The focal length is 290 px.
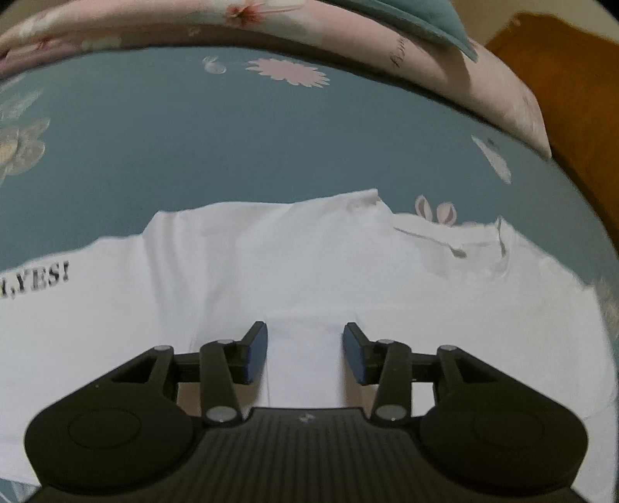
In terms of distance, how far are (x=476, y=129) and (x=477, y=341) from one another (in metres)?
0.527

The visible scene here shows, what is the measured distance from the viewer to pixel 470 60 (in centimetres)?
48.7

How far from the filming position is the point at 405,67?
1.585ft

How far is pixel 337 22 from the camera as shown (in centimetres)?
42.4

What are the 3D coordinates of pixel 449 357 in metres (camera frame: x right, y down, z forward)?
(0.051, 0.034, 0.089)

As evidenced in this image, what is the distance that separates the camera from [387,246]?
8.36 inches

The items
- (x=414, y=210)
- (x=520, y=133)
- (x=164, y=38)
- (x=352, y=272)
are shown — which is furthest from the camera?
(x=520, y=133)

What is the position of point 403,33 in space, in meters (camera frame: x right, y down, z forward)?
(0.209, -0.489, 0.446)

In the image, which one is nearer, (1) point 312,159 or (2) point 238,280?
(2) point 238,280

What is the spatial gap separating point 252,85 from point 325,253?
307 mm

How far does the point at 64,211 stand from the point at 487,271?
1.199ft

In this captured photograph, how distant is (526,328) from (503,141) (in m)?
0.560

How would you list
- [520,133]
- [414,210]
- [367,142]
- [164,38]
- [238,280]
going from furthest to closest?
[520,133]
[164,38]
[367,142]
[414,210]
[238,280]

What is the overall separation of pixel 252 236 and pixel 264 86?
0.292 metres

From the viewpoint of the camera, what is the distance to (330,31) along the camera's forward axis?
437 millimetres

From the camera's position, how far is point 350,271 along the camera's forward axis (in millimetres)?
191

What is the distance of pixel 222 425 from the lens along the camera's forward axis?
58 mm

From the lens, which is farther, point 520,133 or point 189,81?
point 520,133

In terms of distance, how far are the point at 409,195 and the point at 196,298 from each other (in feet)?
0.714

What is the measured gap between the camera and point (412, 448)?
0.047 metres

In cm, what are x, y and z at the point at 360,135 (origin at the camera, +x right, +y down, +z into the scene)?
(6.6, -15.3, 32.1)

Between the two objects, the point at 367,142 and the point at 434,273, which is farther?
the point at 367,142

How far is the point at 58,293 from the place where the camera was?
0.129 meters
